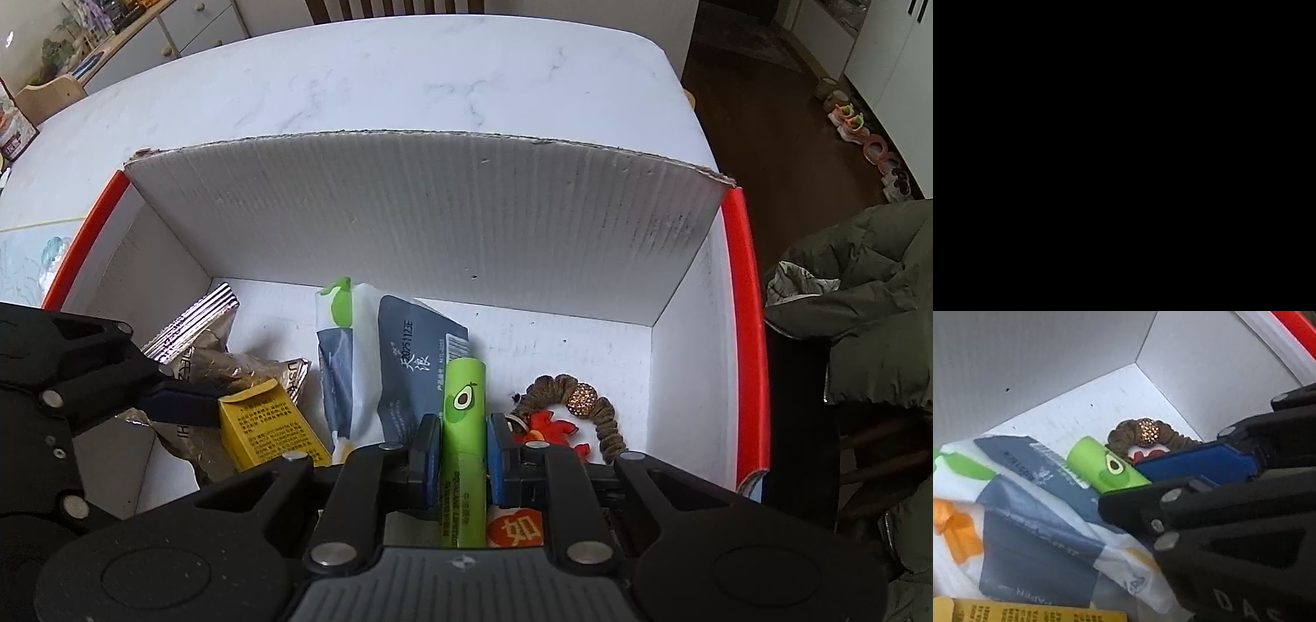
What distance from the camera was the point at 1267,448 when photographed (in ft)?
0.470

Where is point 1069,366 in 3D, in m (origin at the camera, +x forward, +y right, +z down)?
(0.219, -0.027, -0.054)

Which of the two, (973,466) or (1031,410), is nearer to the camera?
(973,466)

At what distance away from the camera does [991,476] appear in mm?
137

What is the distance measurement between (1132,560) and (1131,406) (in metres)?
0.129

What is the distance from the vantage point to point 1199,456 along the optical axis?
15.6 cm

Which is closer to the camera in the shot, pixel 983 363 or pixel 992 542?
pixel 992 542

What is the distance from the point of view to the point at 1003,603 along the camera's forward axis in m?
0.140

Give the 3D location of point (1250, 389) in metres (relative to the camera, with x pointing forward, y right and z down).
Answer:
(0.205, 0.064, -0.040)

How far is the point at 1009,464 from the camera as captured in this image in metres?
0.148

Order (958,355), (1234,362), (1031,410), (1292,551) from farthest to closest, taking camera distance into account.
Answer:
(1031,410), (1234,362), (958,355), (1292,551)

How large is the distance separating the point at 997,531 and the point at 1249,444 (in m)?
0.091

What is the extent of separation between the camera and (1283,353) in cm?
17.8

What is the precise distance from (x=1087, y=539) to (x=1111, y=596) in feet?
0.080

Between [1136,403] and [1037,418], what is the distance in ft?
0.197

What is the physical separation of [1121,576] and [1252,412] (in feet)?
0.394

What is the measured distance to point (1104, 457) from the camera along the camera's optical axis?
17.5 centimetres

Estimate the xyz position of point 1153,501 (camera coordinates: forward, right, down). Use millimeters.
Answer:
(139, 9, 11)

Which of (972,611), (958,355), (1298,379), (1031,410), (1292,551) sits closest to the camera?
(1292,551)

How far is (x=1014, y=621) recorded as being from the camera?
0.134 meters

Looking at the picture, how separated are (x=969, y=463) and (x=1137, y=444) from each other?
10.2 cm

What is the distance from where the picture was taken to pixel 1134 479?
171mm
